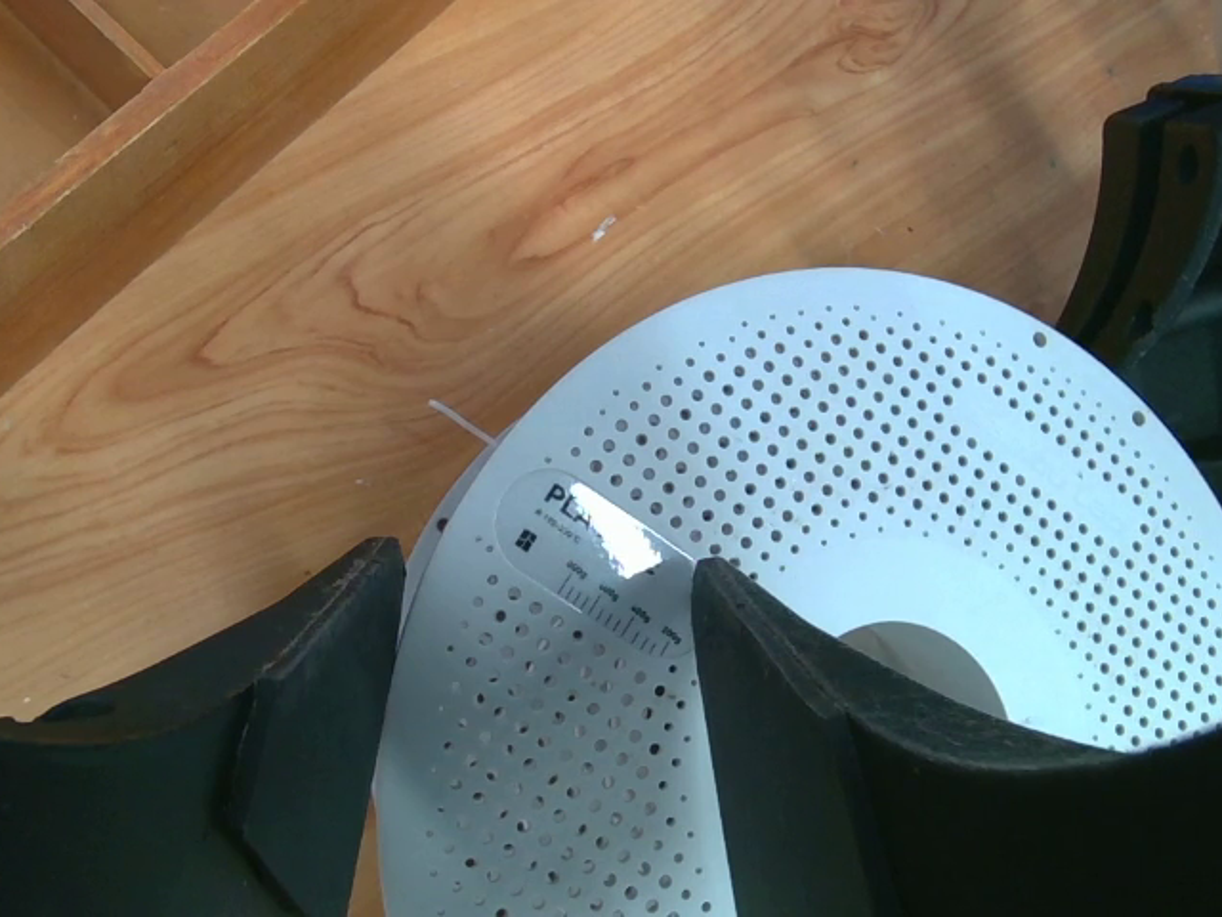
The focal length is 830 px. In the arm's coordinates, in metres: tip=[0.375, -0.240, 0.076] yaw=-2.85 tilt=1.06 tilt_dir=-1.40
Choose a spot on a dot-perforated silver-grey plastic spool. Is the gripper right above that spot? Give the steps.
Dot-perforated silver-grey plastic spool: pixel (842, 428)
Where the gripper would land: (547, 569)
Gap right in the picture: about 0.060 m
Gap up in the picture: about 0.029 m
Picture right, in the arm's axes = (cos(yaw), sin(yaw)) = (cos(-2.85), sin(-2.85)) = (-0.958, -0.287)
Picture up, in the arm's axes = (-sin(yaw), cos(yaw)) = (0.287, -0.958)
Move = gap right * picture right + gap up * picture up = 0.060 * (-0.958, -0.287) + 0.029 * (0.287, -0.958) = (-0.049, -0.045) m
Goal = tip + move = (0.375, -0.240) + (-0.049, -0.045) = (0.326, -0.285) m
Distance to move = sqrt((-0.049)^2 + (-0.045)^2) = 0.067 m
Lined up (within 0.02 m)? 0.067 >= 0.02, so no
